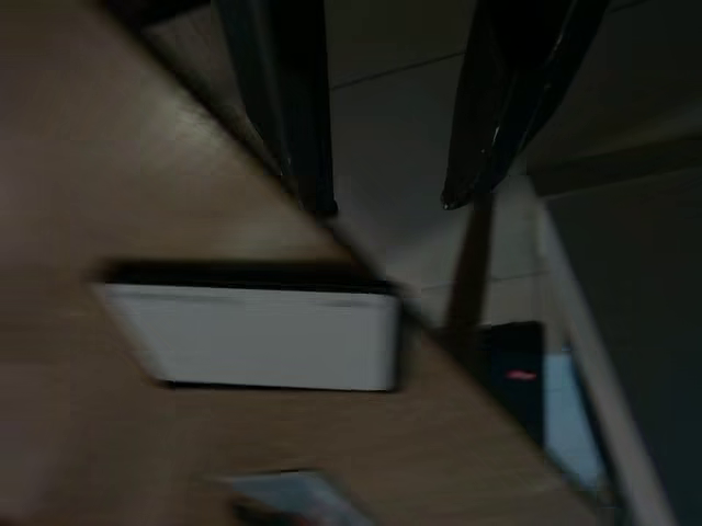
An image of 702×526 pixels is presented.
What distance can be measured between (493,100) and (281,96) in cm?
3.5

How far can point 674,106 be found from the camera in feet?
2.612

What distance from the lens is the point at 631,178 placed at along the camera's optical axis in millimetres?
808

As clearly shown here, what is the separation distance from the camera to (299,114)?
0.070 m

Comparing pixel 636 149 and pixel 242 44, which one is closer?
pixel 242 44

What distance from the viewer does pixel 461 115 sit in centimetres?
9.3

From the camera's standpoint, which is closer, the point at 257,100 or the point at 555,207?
the point at 257,100

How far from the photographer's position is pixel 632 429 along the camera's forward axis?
1.630ft

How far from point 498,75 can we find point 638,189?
872 mm

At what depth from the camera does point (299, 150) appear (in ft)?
0.254

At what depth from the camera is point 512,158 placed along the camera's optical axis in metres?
0.081

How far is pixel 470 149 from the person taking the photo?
8.9 cm

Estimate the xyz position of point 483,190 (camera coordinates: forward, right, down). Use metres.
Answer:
(0.093, 0.027, -0.017)

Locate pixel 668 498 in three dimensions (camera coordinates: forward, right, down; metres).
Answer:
(0.441, 0.313, 0.226)

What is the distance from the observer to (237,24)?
0.200 feet

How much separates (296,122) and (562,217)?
2.635 ft

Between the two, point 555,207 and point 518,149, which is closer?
point 518,149

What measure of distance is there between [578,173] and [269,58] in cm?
92.5

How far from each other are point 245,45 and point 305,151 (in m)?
0.020

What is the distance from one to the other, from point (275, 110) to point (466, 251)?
57.4cm

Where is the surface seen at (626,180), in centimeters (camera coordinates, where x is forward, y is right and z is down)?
(80.6, 50.0, -16.6)
